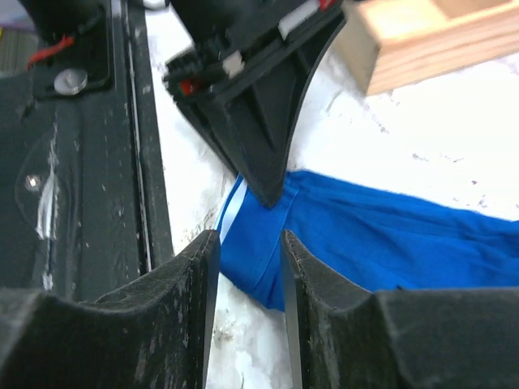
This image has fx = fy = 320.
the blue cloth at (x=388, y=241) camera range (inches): 8
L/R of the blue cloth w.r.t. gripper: right
